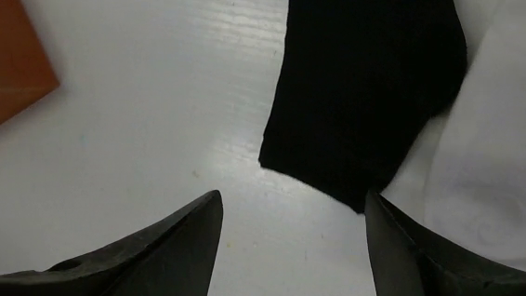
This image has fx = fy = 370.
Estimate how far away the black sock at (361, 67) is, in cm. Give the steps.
True span: about 9.8 cm
Edge pixels: (283, 59), (461, 79)
Span in the image = sqrt((461 - 283)^2 + (79 - 59)^2) = 179 px
Distance from the camera = focal length * true span / span in the image = 370 * 9.8 / 179 = 20.3 cm
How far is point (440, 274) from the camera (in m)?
0.069
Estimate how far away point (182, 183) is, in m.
0.259
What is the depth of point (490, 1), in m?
0.176
